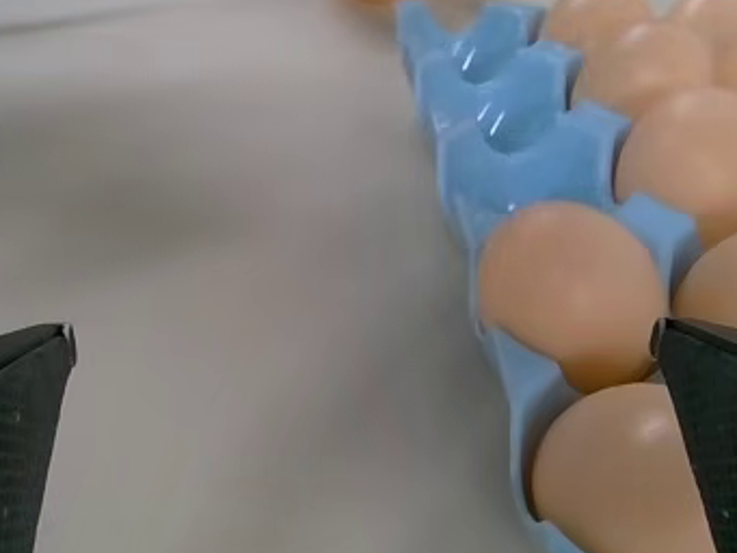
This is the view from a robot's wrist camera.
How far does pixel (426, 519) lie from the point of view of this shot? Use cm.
18.7 centimetres

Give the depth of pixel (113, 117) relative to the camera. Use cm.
30.2 centimetres

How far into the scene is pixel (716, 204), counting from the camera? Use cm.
23.7 centimetres

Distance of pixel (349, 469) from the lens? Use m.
0.194 metres

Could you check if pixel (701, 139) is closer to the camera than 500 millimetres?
Yes

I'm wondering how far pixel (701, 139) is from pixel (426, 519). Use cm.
13.3 centimetres

